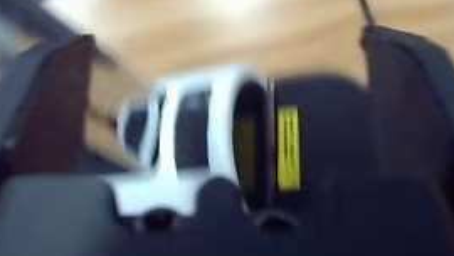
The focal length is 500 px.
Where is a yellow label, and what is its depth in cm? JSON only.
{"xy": [288, 113], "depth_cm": 30.5}
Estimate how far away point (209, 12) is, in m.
0.618
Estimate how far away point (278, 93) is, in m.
0.315
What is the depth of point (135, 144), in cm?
27.5
